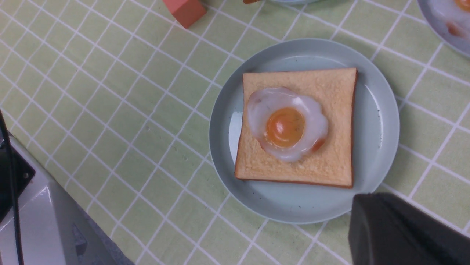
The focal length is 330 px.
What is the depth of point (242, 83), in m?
0.36
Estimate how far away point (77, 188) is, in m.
0.42
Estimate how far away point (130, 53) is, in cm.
44.7
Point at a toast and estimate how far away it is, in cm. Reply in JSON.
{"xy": [324, 168], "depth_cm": 31.3}
